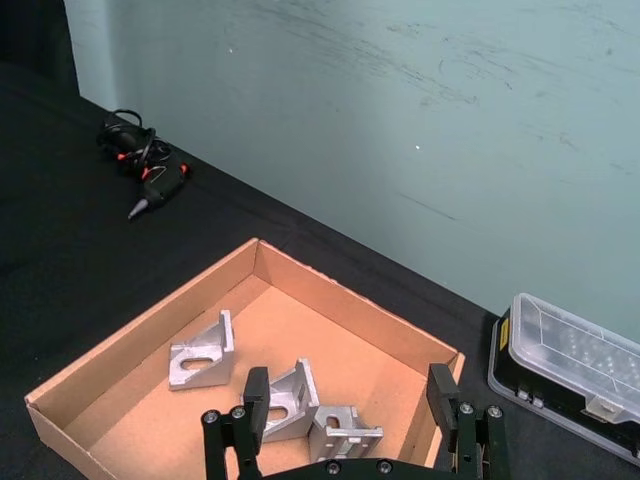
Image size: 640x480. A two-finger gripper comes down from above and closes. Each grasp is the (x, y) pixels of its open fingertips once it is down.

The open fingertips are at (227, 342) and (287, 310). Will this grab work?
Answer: No

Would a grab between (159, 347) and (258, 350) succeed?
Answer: Yes

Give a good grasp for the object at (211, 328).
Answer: [[210, 320], [217, 398]]

